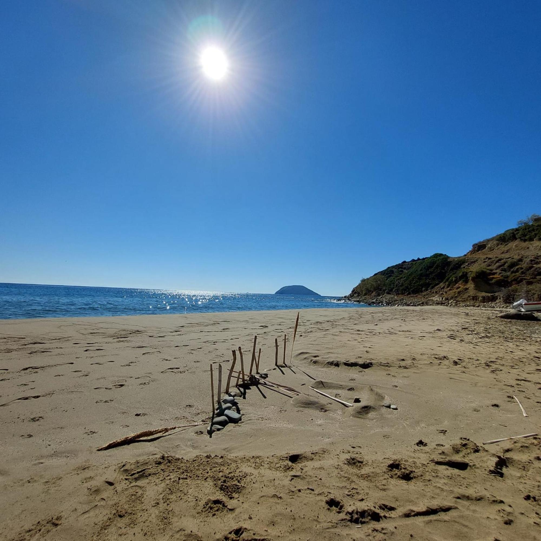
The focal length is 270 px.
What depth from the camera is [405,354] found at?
763cm

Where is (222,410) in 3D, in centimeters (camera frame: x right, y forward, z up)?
(-73, 419, -214)

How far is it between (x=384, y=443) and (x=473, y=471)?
0.90m

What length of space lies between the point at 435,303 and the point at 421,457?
3881 cm

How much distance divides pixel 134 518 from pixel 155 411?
2167 mm

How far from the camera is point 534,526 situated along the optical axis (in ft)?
6.95

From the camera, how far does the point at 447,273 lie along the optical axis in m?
44.8

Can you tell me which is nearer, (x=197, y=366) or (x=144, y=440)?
(x=144, y=440)

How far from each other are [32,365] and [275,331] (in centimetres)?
826

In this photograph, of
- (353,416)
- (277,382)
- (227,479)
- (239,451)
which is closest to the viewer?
(227,479)

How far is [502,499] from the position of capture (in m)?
2.39

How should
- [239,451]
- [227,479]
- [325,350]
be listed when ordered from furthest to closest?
1. [325,350]
2. [239,451]
3. [227,479]

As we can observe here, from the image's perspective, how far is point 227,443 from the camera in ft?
11.0

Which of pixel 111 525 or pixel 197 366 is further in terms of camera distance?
pixel 197 366

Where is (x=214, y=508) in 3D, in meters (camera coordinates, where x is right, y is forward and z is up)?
(-0.47, 2.30, -1.99)

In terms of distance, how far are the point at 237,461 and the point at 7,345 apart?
904 centimetres

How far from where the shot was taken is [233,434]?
3.60 meters

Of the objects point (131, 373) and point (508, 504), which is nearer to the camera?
point (508, 504)

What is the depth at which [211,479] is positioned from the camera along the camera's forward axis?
265cm

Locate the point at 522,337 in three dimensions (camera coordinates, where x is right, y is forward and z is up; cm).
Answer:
(965, 1050, -259)

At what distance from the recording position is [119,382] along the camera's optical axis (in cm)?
536

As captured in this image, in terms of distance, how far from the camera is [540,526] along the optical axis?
2.12 m

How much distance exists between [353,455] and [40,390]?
17.4 ft
